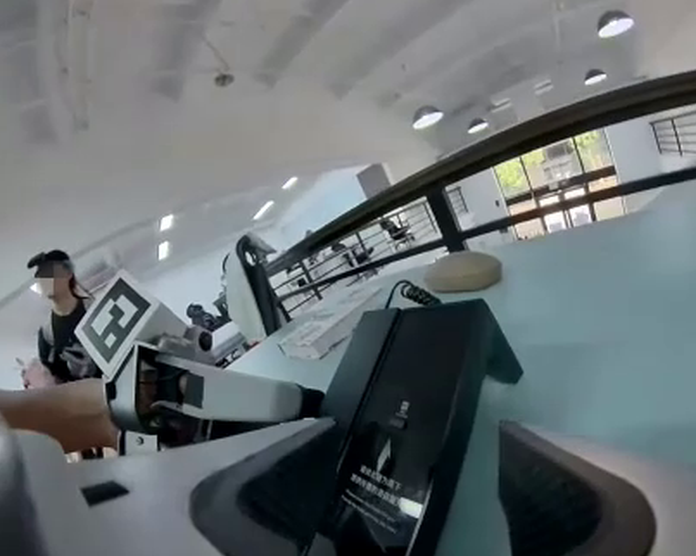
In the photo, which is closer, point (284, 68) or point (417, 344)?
point (417, 344)

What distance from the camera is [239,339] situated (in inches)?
59.02

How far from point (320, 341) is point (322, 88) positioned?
5179mm

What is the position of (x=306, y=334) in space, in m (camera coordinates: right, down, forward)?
(-0.091, 0.120, 0.565)

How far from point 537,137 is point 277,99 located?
15.006 ft

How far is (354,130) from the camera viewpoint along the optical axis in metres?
4.88

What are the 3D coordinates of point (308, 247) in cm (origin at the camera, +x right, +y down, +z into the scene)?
(-19.6, -14.8, 130.5)

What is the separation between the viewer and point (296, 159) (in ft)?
14.03

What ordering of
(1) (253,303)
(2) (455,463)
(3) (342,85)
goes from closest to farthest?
1. (2) (455,463)
2. (1) (253,303)
3. (3) (342,85)

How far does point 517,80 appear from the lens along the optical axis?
4.28 metres

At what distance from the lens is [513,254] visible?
473 millimetres

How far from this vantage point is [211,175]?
3558mm

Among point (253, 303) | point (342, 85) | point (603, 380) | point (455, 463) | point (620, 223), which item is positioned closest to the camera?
point (455, 463)

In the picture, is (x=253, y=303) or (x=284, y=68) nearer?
(x=253, y=303)

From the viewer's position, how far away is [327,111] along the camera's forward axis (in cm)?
445.8

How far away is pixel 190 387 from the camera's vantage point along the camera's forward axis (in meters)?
0.16

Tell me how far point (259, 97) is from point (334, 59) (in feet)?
4.23

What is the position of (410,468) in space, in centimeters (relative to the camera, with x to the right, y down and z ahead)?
(2.7, 9.6, 11.0)

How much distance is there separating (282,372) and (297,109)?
4770 mm

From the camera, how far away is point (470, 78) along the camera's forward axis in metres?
4.46

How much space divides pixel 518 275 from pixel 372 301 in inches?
12.47

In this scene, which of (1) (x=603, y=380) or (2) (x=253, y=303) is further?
(2) (x=253, y=303)

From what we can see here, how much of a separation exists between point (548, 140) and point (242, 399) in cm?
76.2
